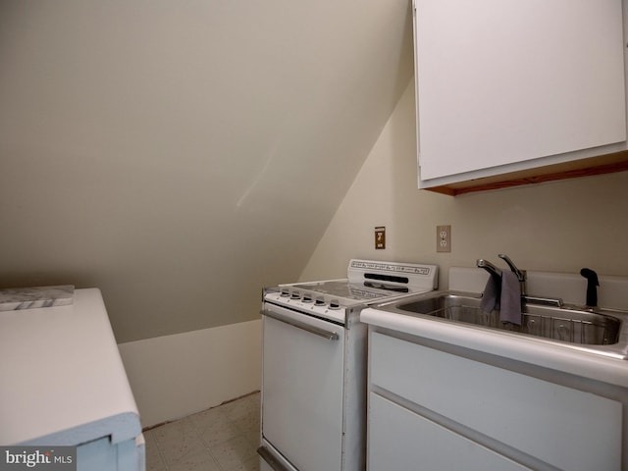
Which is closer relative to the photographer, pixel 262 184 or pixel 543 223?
pixel 543 223

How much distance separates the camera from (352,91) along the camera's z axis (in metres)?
1.51

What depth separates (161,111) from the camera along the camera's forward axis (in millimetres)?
1136

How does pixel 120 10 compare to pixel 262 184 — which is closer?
pixel 120 10

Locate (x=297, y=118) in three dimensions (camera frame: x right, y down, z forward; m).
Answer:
(-0.08, -0.60, 1.45)

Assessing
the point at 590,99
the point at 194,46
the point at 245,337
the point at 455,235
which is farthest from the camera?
the point at 245,337

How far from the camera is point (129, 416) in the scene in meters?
0.47

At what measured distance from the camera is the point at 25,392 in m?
0.52

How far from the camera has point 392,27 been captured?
54.9 inches

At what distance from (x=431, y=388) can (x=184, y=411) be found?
6.40ft

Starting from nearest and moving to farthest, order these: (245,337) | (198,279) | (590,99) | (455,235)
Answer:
(590,99) → (455,235) → (198,279) → (245,337)

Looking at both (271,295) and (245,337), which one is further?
(245,337)

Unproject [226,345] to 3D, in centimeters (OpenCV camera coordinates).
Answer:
(-70, 88, 225)

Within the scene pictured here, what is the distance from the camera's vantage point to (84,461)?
0.44 m

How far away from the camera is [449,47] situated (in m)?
1.12

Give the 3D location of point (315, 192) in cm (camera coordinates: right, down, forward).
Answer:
(1, -28, 188)

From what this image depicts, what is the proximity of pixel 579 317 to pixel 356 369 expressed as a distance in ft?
2.65

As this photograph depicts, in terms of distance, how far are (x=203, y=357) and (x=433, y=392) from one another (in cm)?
182

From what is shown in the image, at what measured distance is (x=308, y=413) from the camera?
1.20m

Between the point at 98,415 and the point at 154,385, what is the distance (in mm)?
1825

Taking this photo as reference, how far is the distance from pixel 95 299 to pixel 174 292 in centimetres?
64

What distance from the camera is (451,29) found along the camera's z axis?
1.11m

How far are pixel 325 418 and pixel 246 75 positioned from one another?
1.45 m
